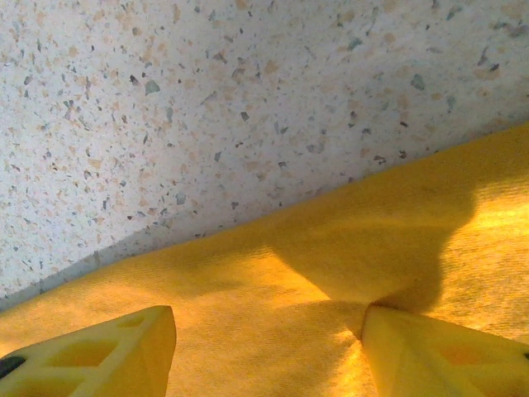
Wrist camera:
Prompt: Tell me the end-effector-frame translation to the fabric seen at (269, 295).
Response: 0.0 cm left, 0.2 cm up, 0.9 cm forward

